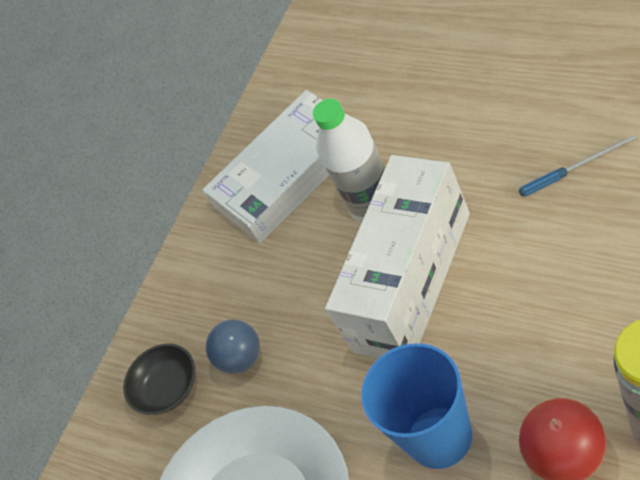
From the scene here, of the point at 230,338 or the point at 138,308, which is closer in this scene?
the point at 230,338

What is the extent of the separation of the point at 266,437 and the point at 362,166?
0.290 metres

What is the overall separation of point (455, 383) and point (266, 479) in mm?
220

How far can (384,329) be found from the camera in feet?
3.542

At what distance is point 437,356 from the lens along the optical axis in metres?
1.020

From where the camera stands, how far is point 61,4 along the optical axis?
3.032m

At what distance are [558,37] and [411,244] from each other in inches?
14.30

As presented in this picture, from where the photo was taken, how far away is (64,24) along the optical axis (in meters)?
2.980

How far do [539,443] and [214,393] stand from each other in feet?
1.208

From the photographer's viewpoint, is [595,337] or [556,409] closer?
[556,409]

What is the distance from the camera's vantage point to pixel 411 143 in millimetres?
1291

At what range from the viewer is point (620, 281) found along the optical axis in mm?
1110

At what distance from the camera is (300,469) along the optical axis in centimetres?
110.7

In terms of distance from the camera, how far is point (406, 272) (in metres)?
1.088

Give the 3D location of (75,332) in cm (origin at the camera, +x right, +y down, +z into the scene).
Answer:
(-51.2, 19.4, 239.4)

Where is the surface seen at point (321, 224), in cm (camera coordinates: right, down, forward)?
(0.2, -1.7, 127.0)

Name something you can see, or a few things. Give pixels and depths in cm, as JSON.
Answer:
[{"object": "bowl", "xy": [159, 379], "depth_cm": 122.1}, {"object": "ball", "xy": [232, 346], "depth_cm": 115.5}]

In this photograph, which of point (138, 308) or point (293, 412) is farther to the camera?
point (138, 308)
